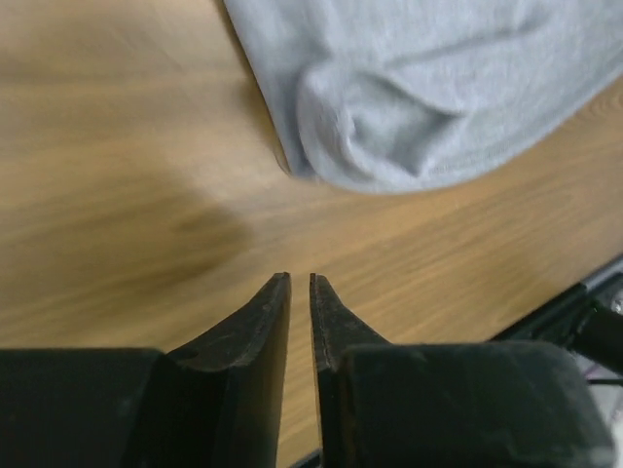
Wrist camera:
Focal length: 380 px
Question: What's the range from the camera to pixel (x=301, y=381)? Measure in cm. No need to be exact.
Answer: 22 centimetres.

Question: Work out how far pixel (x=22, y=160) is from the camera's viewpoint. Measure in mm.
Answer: 113 millimetres.

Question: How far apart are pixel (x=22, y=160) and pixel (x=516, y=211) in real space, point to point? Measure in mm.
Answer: 294 millimetres.

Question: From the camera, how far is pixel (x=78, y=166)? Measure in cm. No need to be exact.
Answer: 12 centimetres.

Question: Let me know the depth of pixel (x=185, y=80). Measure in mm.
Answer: 129 millimetres.

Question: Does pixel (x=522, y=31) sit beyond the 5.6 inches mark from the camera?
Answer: Yes.

